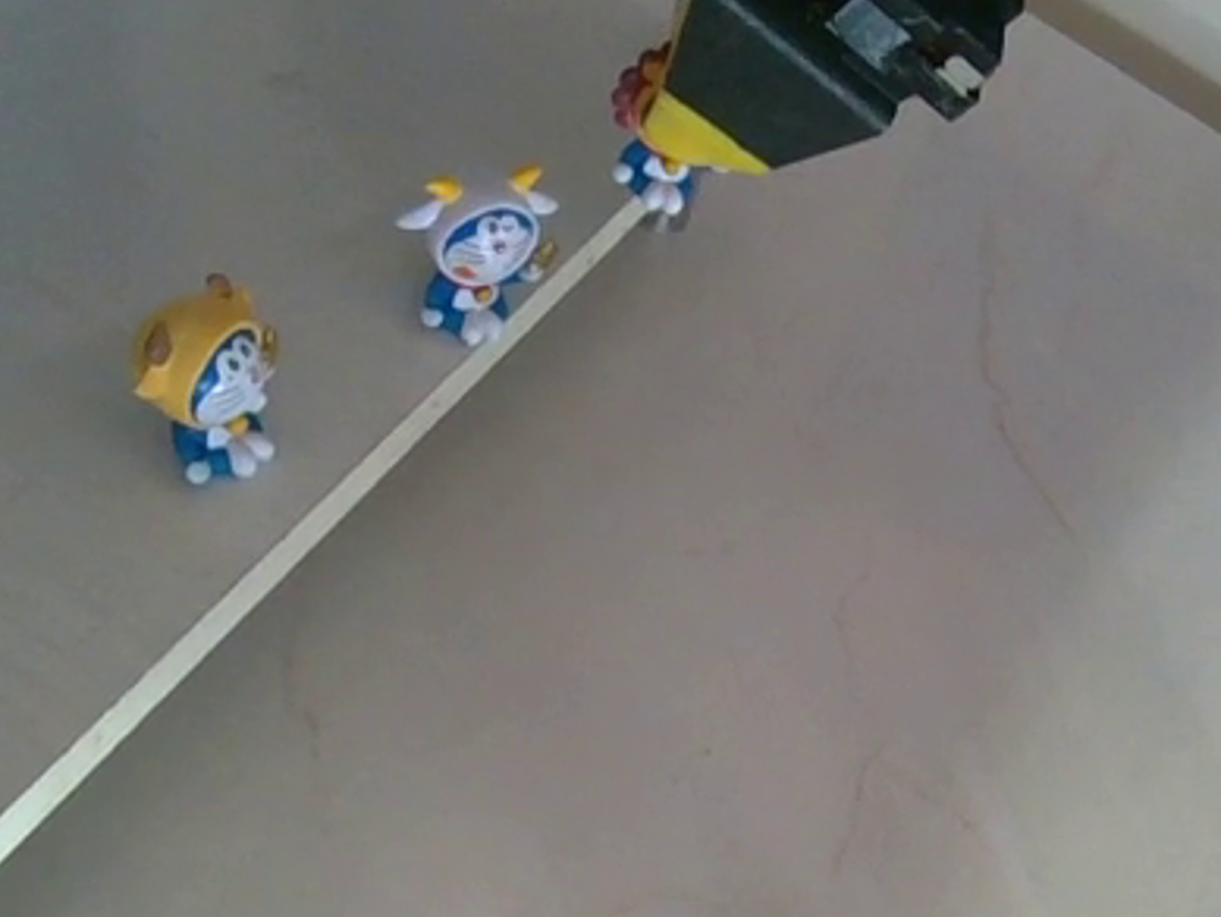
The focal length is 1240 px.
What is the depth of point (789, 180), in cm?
52.6
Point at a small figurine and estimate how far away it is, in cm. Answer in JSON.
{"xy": [205, 353], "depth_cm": 26.6}
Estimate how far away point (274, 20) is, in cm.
40.1
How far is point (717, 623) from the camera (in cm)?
38.4
